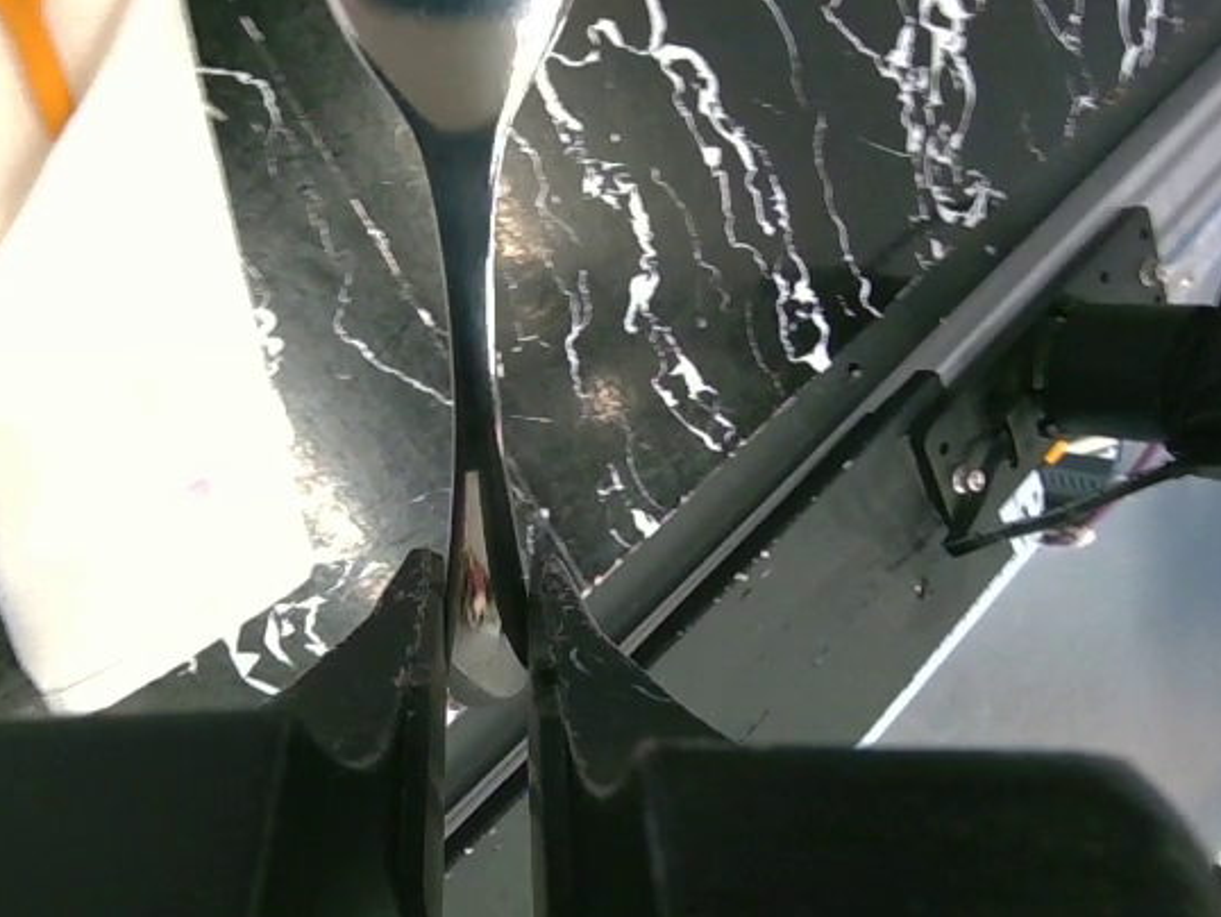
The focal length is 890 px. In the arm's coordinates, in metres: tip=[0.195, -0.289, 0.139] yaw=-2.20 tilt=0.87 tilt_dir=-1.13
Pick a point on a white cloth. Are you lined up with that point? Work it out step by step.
White cloth: pixel (57, 282)
Spot straight below the gripper: (302, 484)
Error right in the image ≈ -0.058 m
Error up in the image ≈ 0.051 m
Image right, in the arm's axes = (cos(yaw), sin(yaw)) = (cos(-2.20), sin(-2.20)) = (-0.589, -0.808)
Image up, in the arm's axes = (-sin(yaw), cos(yaw)) = (0.808, -0.589)
Move = error right × image right + error up × image up = -0.058 × (-0.589, -0.808) + 0.051 × (0.808, -0.589) = (0.075, 0.017) m
New position = tip + move = (0.195, -0.289) + (0.075, 0.017) = (0.270, -0.272) m
Length of the move = √(0.075² + 0.017²) = 0.077 m
Lined up (within 0.02 m)? 0.077 ≥ 0.02, so no
